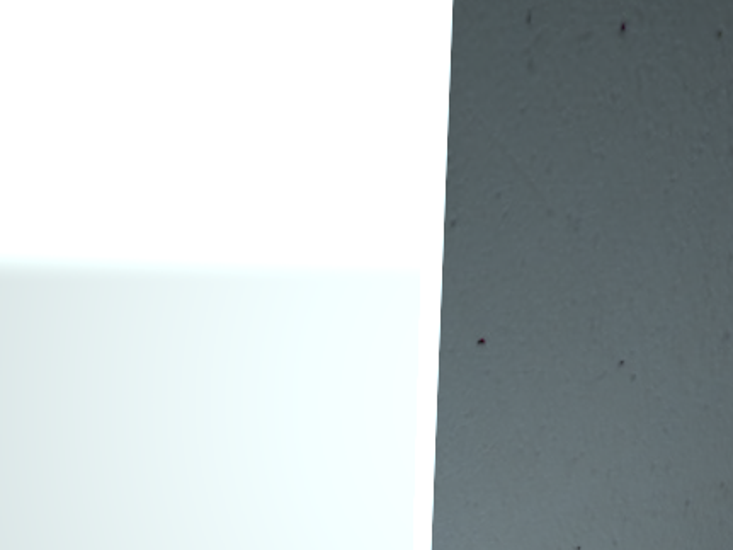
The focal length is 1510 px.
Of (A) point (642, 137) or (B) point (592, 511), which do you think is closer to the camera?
(A) point (642, 137)

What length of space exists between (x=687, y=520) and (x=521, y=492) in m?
0.23

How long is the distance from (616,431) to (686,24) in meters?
0.54

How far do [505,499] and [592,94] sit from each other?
575mm

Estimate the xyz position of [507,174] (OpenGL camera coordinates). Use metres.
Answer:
(0.15, 0.10, -1.58)

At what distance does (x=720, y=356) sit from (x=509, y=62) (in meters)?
0.47

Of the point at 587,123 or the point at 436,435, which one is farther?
the point at 436,435

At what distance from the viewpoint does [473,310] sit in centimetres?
169

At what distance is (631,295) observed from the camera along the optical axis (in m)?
1.68

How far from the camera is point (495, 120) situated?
60.7 inches

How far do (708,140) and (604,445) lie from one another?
0.44 m

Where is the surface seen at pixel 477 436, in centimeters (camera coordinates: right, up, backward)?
(13, -19, -180)

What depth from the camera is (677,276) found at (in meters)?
1.66

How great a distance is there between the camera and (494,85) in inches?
59.8

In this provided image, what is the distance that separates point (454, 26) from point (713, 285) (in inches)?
17.1

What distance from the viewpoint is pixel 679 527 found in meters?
1.90

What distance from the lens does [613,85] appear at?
152cm

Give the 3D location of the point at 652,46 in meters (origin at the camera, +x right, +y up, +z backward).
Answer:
(0.28, 0.23, -1.49)

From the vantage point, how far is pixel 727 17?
1.48 m

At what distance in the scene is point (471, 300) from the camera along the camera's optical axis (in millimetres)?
1678

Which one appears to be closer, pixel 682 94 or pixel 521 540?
pixel 682 94
